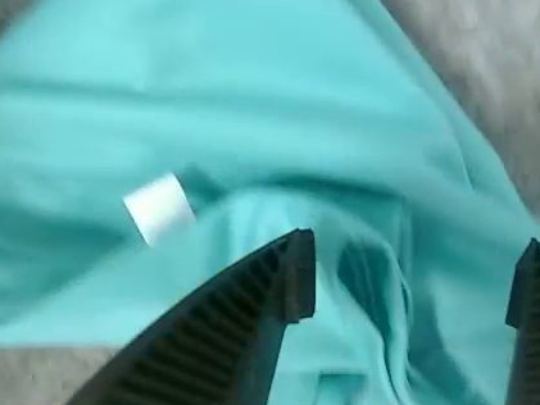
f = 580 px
The small white tag is approximately 1.7 centimetres in width.
Along the camera's viewing axis, the small white tag is 15.9 centimetres out.
